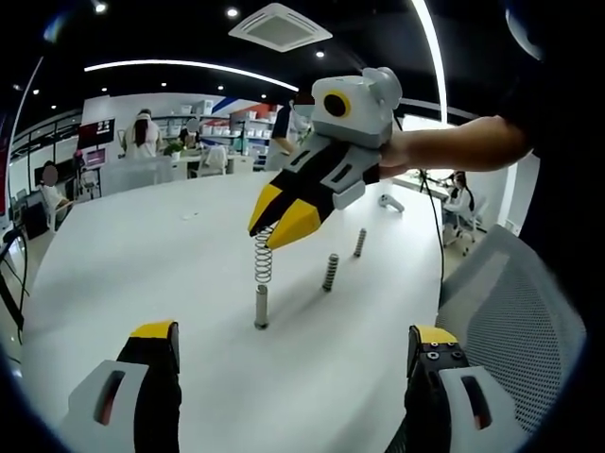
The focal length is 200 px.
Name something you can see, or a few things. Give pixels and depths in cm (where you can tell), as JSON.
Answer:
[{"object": "mesh chair", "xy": [510, 310]}, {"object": "pin", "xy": [260, 307], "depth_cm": 19.6}, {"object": "spring", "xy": [262, 258]}]

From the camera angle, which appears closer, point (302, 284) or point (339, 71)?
point (302, 284)

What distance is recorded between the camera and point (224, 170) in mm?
2742

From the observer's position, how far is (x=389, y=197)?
0.830m

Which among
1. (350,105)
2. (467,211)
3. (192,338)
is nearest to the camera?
(350,105)

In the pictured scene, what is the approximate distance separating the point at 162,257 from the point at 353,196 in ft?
1.088

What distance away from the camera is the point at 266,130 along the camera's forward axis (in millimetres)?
4785

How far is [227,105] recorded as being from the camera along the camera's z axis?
417.5 cm

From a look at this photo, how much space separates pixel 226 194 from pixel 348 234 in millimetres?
491

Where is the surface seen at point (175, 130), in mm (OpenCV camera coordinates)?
(-2920, -2453, 3593)

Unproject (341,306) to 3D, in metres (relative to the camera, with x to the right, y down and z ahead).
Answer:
(0.058, 0.098, 0.257)

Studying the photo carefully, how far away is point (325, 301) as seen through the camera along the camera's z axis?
0.864 ft

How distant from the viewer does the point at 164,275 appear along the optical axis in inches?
10.25

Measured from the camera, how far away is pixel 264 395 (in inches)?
5.24

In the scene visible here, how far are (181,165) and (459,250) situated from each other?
4569 mm

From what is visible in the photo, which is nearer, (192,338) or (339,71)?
(192,338)

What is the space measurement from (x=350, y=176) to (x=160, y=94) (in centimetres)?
536.0

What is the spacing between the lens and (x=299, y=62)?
3.233 meters
